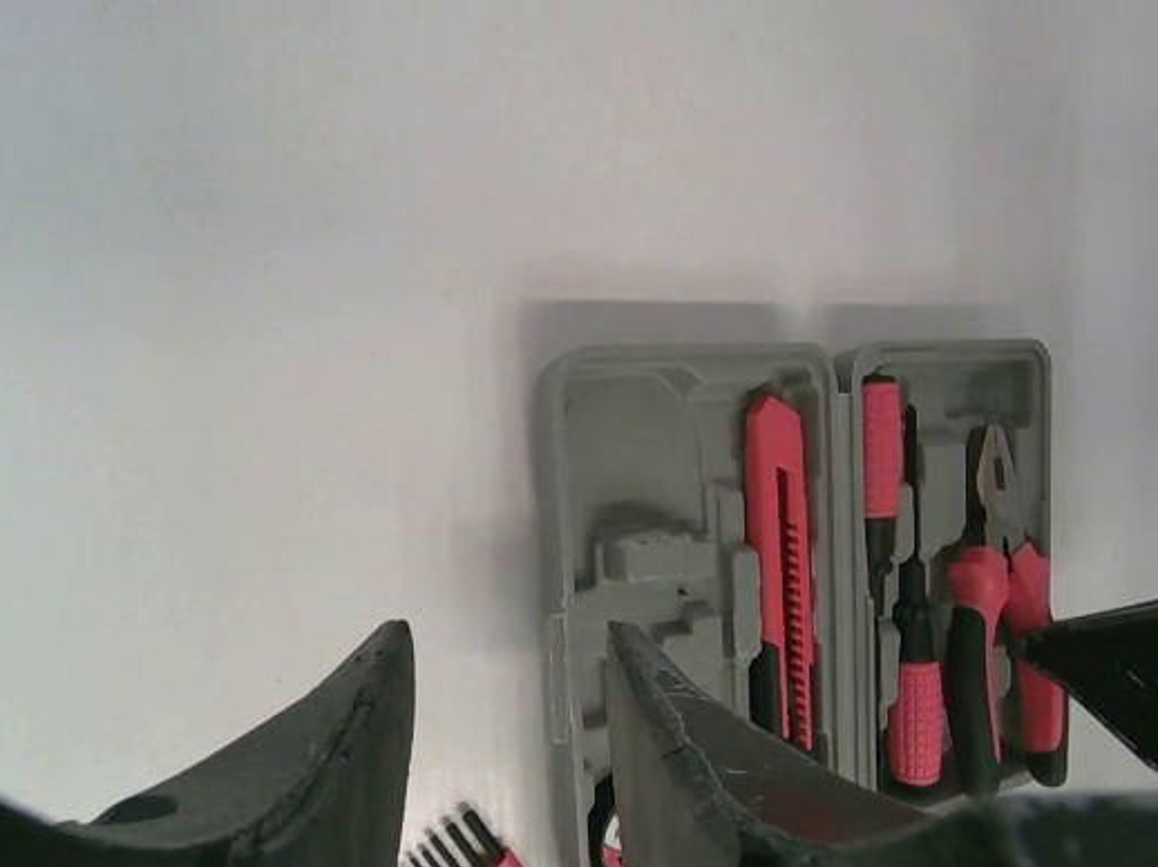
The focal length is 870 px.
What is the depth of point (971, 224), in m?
0.38
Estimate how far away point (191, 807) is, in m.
0.07
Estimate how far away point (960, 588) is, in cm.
36.7
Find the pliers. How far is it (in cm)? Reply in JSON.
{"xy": [998, 579], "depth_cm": 36.6}
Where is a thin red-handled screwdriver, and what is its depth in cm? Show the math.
Location: (919, 713)
Edges: (916, 427), (916, 785)
Size in pixels = 785 − 427 = 358 px
Physical size ≈ 15.0 cm
Distance = focal length × physical size / size in pixels = 870 × 15.0 / 358 = 36.5 cm
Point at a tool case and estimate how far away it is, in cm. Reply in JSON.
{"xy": [644, 425], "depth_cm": 31.1}
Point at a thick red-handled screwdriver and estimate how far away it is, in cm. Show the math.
Location: (879, 389)
Edges: (881, 376), (885, 577)
Size in pixels = √((885 − 881)² + (577 − 376)²) = 201 px
Physical size ≈ 8.0 cm
Distance = focal length × physical size / size in pixels = 870 × 8.0 / 201 = 34.6 cm
